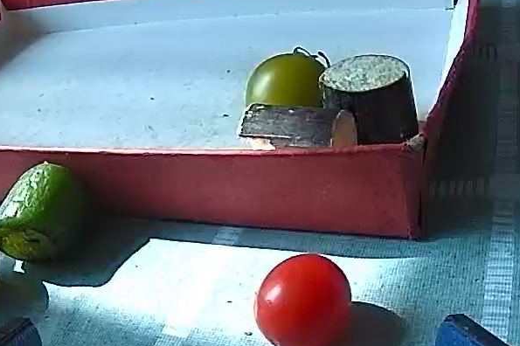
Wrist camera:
Query: Compared with the green fruit seen at [45, 211], which side edge of the frame is the small red tomato seen at [301, 298] closer to, left or right?
Result: Right.
Query: Which side of the green fruit seen at [45, 211] do I nudge, right or left, so it ends up farther from the middle of the image?
Result: Right.
